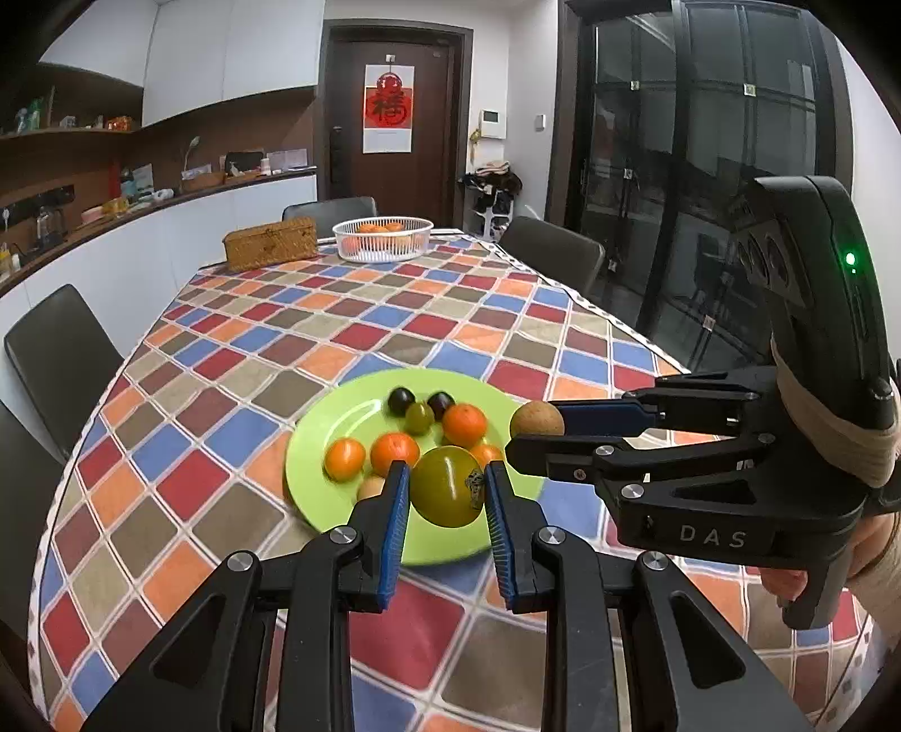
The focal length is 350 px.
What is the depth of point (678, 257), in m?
1.16
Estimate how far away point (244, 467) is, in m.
0.27
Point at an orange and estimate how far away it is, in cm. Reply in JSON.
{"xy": [395, 446], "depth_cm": 26.2}
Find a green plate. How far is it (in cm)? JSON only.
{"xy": [352, 410], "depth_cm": 32.8}
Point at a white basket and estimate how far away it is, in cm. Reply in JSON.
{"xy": [395, 245], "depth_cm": 79.7}
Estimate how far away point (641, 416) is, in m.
0.14
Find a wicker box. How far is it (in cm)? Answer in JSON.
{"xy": [254, 248], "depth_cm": 74.0}
